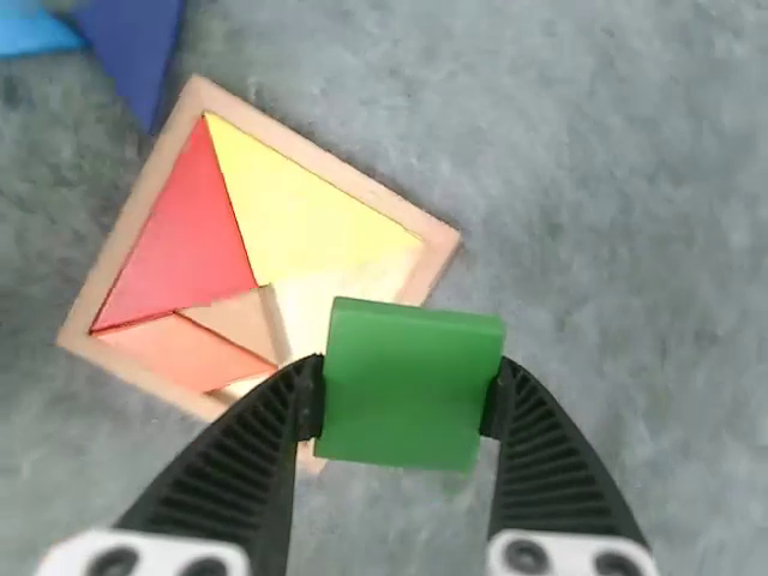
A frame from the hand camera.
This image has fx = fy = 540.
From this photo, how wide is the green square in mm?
39 mm.
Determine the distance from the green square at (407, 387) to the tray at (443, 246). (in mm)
110 mm.
